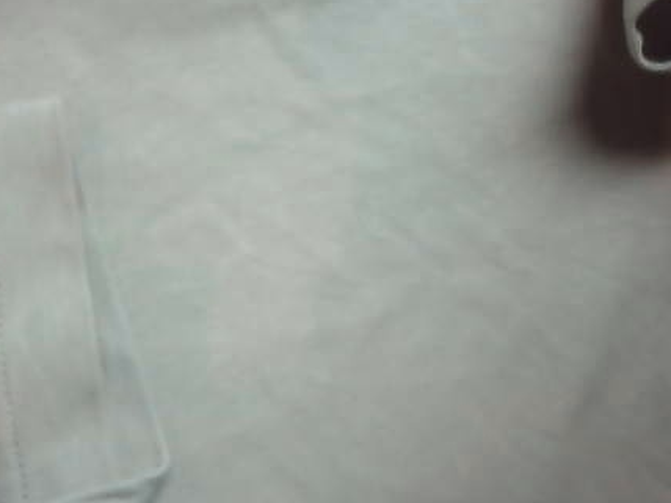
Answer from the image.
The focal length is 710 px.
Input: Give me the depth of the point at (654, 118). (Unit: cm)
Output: 24.1 cm
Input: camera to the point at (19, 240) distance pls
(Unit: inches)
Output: 6.1 in
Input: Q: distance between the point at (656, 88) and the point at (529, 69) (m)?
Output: 0.053 m
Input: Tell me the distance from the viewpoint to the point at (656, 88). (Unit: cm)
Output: 24.6 cm
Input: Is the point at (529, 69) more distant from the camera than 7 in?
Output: Yes
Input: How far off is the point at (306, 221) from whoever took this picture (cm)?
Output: 18.0 cm
